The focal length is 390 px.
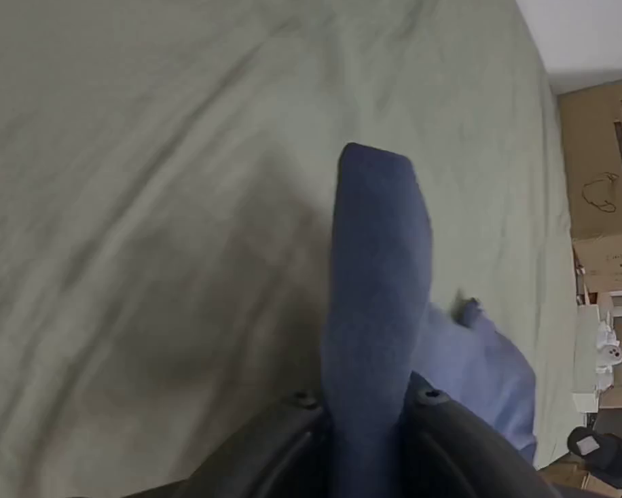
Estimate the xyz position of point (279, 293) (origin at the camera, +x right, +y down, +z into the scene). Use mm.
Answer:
(-16, 22, 189)

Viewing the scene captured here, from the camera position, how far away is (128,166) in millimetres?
140

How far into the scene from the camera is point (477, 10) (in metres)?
0.500

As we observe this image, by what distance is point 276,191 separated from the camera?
0.193 m

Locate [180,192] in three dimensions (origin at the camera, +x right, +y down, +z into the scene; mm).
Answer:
(-55, -23, 156)

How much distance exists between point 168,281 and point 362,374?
9.2 centimetres

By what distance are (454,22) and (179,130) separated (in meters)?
0.418

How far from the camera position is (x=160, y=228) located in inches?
5.85

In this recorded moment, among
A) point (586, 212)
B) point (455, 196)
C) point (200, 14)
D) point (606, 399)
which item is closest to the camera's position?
point (200, 14)

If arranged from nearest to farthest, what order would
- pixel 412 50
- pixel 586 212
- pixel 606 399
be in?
pixel 412 50, pixel 586 212, pixel 606 399

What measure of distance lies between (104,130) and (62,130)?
17 mm

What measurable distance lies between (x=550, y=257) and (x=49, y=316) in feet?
2.605

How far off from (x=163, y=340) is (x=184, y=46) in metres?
0.127

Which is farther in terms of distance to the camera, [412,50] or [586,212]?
[586,212]

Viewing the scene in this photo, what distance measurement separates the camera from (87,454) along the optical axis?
116 millimetres

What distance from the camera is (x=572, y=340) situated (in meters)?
0.848

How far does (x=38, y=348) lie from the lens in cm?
11.1

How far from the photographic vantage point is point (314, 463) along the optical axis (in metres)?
0.082

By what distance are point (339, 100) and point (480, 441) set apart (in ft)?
0.696

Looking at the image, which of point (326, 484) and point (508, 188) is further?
point (508, 188)

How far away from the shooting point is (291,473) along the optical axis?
7.3 centimetres

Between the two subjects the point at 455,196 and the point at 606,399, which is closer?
the point at 455,196

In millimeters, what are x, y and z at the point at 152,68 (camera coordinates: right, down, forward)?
(-70, -75, 145)
